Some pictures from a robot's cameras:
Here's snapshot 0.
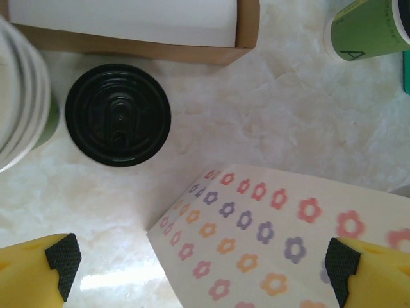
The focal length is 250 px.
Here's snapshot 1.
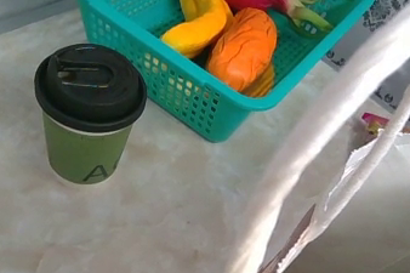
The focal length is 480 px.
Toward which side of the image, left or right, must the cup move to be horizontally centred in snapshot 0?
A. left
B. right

A.

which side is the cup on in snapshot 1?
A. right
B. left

B.

